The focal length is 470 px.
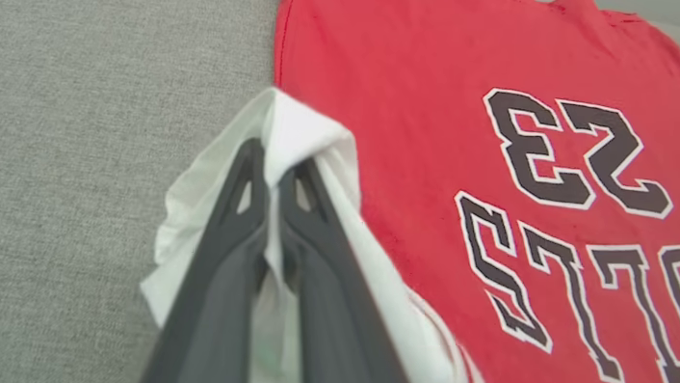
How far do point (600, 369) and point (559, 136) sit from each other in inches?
4.92

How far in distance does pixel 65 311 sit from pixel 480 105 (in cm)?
23.1

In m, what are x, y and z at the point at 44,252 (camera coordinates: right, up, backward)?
(-0.109, -0.024, -0.164)

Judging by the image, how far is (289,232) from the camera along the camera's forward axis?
79 millimetres

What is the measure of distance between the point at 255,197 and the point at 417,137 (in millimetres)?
172

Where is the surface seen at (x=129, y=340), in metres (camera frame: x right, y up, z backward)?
(-0.072, -0.051, -0.160)

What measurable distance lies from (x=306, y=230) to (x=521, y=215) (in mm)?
181

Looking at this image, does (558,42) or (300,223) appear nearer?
(300,223)

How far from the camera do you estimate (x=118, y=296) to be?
165 mm

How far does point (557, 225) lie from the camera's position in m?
0.241

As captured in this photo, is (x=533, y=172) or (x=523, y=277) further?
(x=533, y=172)

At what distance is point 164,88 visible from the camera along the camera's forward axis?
22.4 centimetres

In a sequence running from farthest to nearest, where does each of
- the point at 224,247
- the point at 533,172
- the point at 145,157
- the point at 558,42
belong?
1. the point at 558,42
2. the point at 533,172
3. the point at 145,157
4. the point at 224,247

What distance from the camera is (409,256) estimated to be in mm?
207

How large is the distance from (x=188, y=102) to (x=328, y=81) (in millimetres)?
79

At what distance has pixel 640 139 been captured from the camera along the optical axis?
302mm

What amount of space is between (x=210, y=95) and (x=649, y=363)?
21.9cm

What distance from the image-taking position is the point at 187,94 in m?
0.225

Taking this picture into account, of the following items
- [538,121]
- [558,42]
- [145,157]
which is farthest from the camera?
[558,42]

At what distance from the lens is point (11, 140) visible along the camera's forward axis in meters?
0.183

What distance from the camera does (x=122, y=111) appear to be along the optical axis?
208 mm

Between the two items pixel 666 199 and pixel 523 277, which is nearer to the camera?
pixel 523 277

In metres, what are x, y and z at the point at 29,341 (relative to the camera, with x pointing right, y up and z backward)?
(-0.103, -0.051, -0.149)
